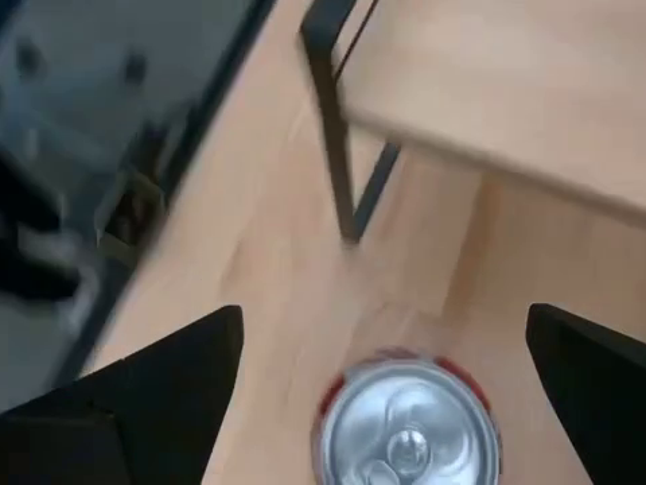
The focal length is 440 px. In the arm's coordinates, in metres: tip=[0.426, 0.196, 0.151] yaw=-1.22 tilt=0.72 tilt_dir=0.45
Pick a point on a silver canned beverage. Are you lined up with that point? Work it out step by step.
Silver canned beverage: at (404, 425)
Where the gripper would land if lowered straight down: (389, 369)
Offset right in the image ≈ 0.004 m
Offset up in the image ≈ -0.027 m
Image right, in the arm's axes = (cos(yaw), sin(yaw)) = (cos(-1.22), sin(-1.22)) = (0.344, -0.939)
Image up, in the arm's axes = (-sin(yaw), cos(yaw)) = (0.939, 0.344)
Move = offset right · image right + offset up · image up = 0.004 · (0.344, -0.939) + (-0.027) · (0.939, 0.344) = (-0.024, -0.013) m
New position = tip + move = (0.426, 0.196) + (-0.024, -0.013) = (0.402, 0.183) m
Length of the move = √((-0.024)² + (-0.013)²) = 0.027 m
Lined up (within 0.02 m)? 0.027 ≥ 0.02, so no
